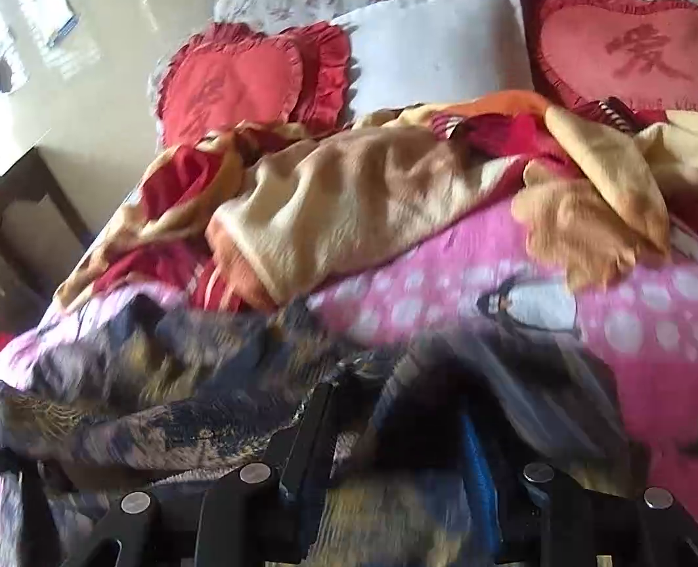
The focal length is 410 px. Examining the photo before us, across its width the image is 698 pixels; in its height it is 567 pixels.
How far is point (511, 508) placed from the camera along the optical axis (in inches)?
2.61

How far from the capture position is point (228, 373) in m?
0.210

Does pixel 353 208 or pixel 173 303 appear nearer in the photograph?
pixel 353 208

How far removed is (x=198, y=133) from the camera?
24.00 inches

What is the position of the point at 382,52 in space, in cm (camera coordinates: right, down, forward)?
(4.1, -32.9, 51.0)

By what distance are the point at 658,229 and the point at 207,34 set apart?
821 mm

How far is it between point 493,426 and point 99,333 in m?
0.291

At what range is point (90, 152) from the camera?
125.3cm

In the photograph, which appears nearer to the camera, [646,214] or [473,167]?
[646,214]

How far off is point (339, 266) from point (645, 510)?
20.4 cm

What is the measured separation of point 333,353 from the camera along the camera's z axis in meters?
0.185

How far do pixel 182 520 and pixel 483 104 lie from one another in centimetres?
31.5

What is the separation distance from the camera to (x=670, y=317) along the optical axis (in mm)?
141

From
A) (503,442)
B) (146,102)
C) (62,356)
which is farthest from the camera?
(146,102)

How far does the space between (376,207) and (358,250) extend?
1.24 inches

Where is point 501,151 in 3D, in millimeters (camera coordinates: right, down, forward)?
(106, -94, 260)

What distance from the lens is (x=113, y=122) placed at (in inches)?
45.33

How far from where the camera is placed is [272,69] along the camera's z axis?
54.2 centimetres

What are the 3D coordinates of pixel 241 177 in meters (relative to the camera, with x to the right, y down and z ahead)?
(-0.089, -0.087, 0.317)

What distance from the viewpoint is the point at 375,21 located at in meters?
0.525

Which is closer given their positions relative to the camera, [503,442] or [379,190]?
[503,442]

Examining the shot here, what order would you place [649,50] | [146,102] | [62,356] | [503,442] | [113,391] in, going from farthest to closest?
[146,102]
[649,50]
[62,356]
[113,391]
[503,442]

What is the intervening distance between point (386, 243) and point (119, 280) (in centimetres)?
23.0
